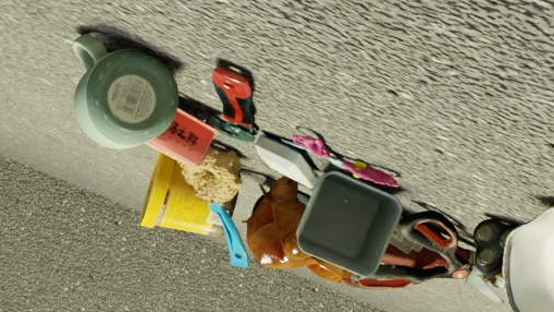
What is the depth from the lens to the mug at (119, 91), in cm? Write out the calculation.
Edge pixels: (125, 48), (125, 149)
True size parallel to the image plane ≈ 9.1 cm
Apparent size = 149 - 48 = 101 px
Focal length ≈ 1000 px
Depth = focal length * true size / apparent size = 1000 * 9.1 / 101 = 90.1 cm
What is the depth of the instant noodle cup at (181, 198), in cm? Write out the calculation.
Edge pixels: (139, 222), (219, 222)
True size parallel to the image plane ≈ 11.0 cm
Apparent size = 219 - 139 = 80 px
Depth = focal length * true size / apparent size = 1000 * 11.0 / 80 = 137.5 cm
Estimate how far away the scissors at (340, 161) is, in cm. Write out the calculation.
Edge pixels: (295, 135), (399, 188)
True size parallel to the image plane ≈ 11.4 cm
Apparent size = sqrt((399 - 295)^2 + (188 - 135)^2) = 117 px
Depth = focal length * true size / apparent size = 1000 * 11.4 / 117 = 97.4 cm
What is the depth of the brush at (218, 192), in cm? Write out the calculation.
Edge pixels: (184, 162), (243, 268)
True size parallel to the image plane ≈ 15.7 cm
Apparent size = sqrt((243 - 184)^2 + (268 - 162)^2) = 121 px
Depth = focal length * true size / apparent size = 1000 * 15.7 / 121 = 129.8 cm
